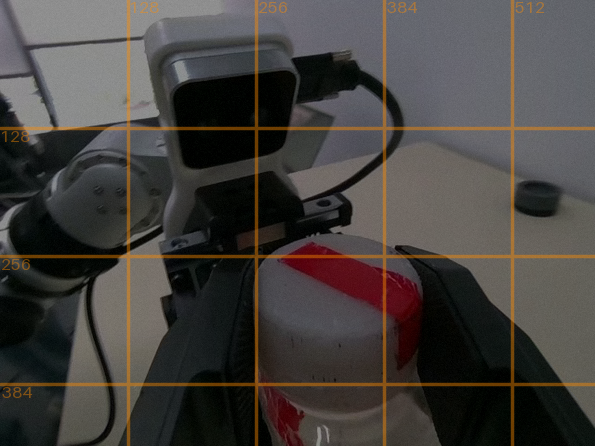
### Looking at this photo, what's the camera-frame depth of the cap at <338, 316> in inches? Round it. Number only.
3

